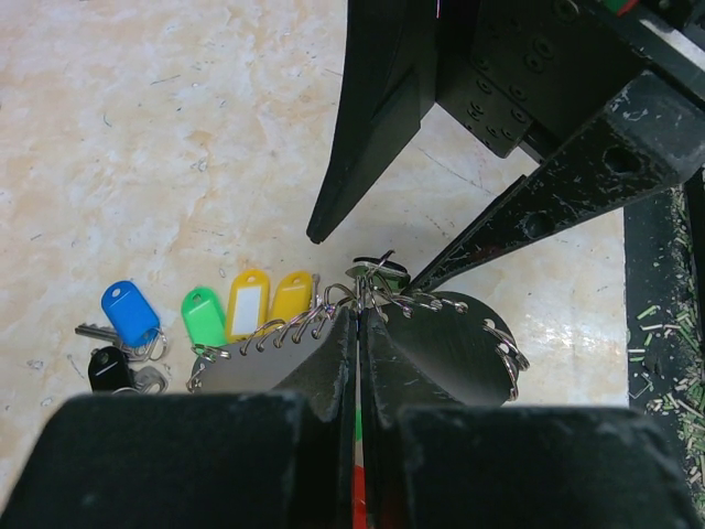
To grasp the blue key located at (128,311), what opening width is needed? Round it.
2 centimetres
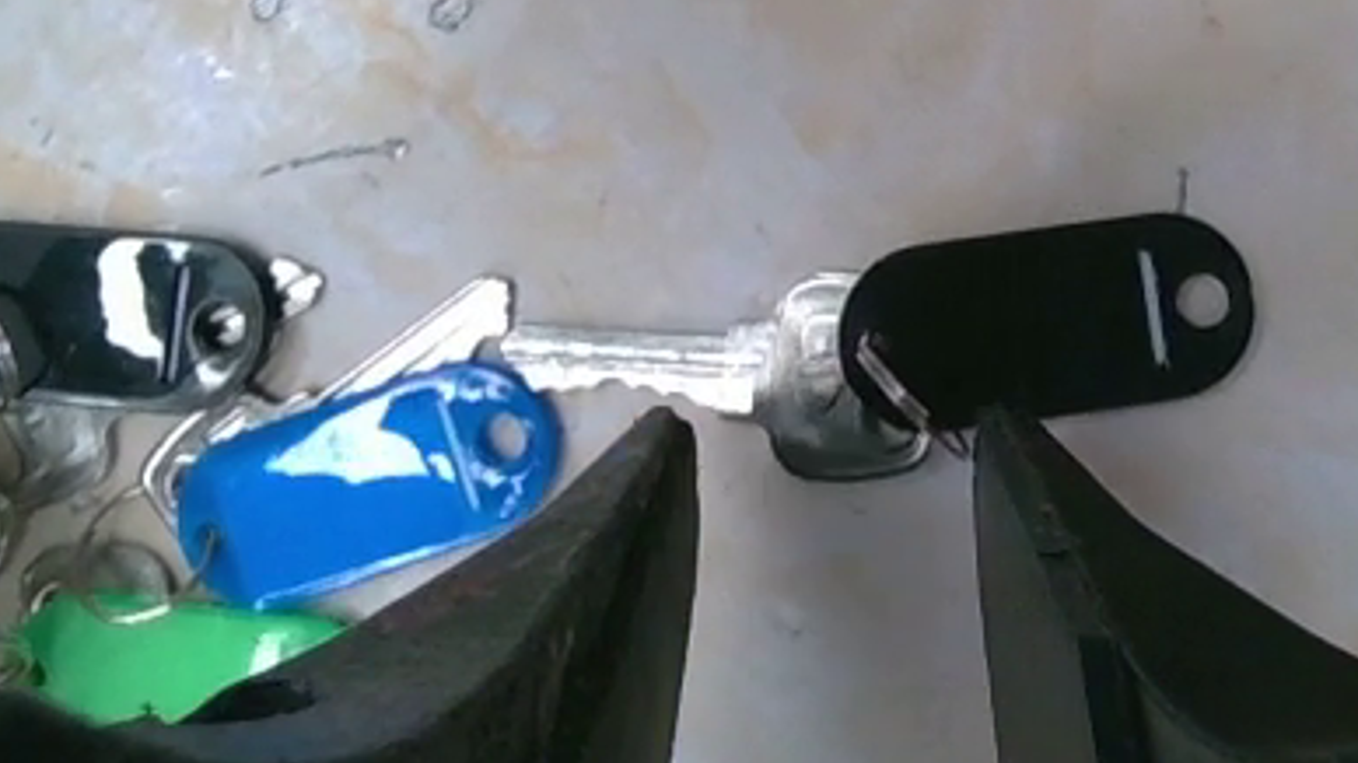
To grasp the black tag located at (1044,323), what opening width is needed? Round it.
2 centimetres
